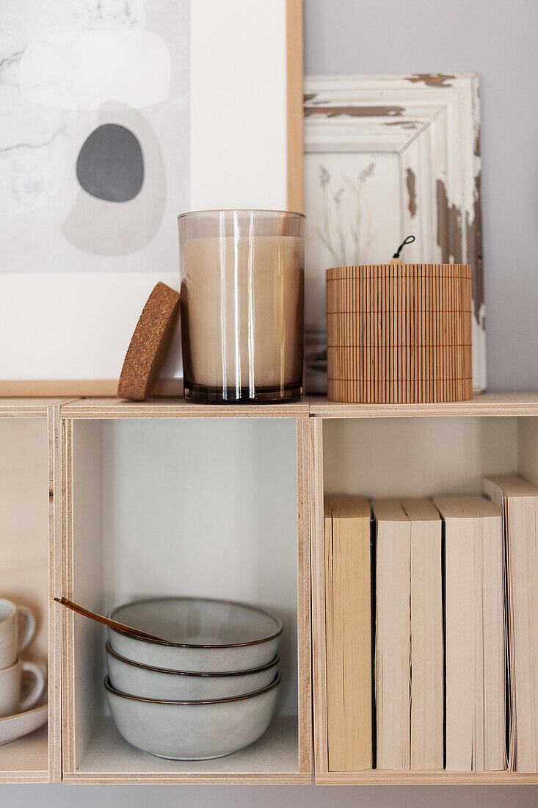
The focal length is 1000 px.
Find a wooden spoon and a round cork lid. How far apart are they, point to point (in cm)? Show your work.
Wooden spoon: pixel (109, 621), depth ≈ 77.0 cm
Round cork lid: pixel (150, 344), depth ≈ 76.7 cm
Offset in the image plane ≈ 21.5 cm
Depth offset = 77.0 − 76.7 = 0.3 cm
Straight-line distance = √(offset in the image plane² + depth offset²) = √(21.5² + 0.3²) = 21.5 cm
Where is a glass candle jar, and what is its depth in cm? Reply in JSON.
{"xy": [242, 305], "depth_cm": 74.8}
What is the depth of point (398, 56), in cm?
86.0
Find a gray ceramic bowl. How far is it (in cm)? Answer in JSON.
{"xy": [193, 723], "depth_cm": 75.5}
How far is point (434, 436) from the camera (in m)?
0.858
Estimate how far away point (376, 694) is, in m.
0.751
